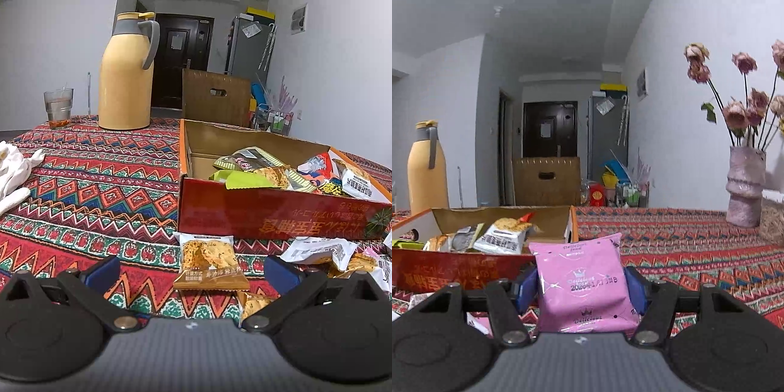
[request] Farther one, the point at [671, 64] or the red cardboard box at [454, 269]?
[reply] the point at [671, 64]
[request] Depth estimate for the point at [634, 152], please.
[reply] 2.68 metres
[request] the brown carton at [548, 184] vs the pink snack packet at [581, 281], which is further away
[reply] the brown carton
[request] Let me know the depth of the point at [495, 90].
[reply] 3.07 metres
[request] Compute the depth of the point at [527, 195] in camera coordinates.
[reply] 1.21 metres
